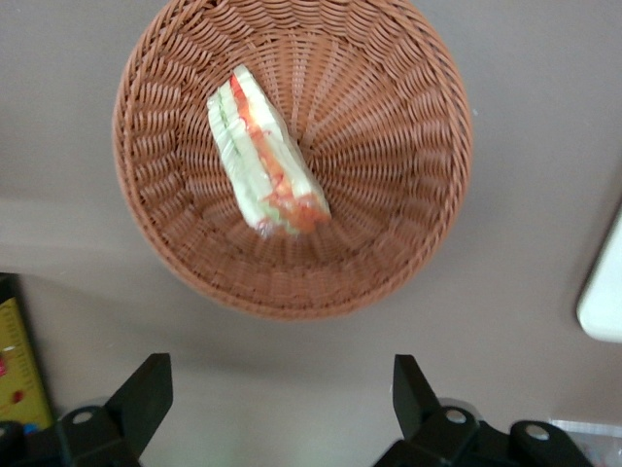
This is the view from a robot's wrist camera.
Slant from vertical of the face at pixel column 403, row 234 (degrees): 35
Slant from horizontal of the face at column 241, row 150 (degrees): 54
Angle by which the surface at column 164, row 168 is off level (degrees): 62
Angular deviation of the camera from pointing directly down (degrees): 22
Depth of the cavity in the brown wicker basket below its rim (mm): 45
